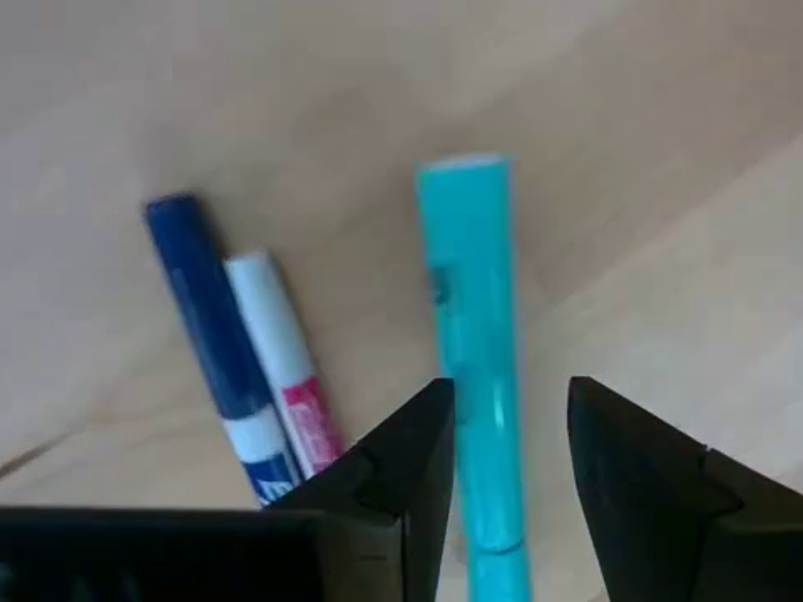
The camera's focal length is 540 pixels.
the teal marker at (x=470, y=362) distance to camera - 12 cm
